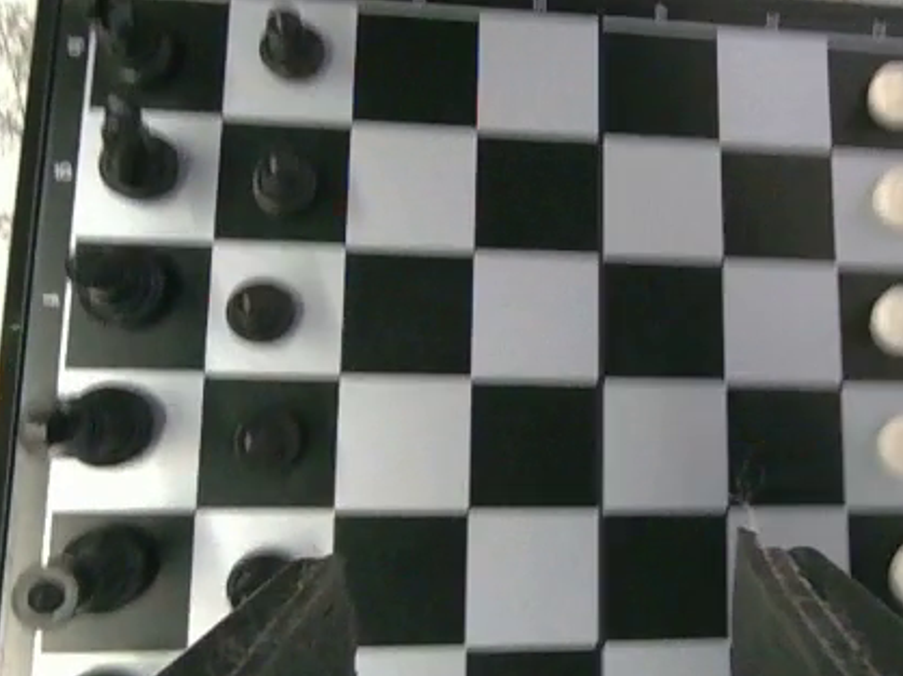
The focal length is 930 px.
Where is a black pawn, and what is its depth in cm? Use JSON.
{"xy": [294, 52], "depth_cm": 22.7}
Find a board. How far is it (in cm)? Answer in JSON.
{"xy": [588, 258], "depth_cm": 23.7}
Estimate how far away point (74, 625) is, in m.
0.207
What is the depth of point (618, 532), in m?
0.228
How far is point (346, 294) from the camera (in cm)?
22.7
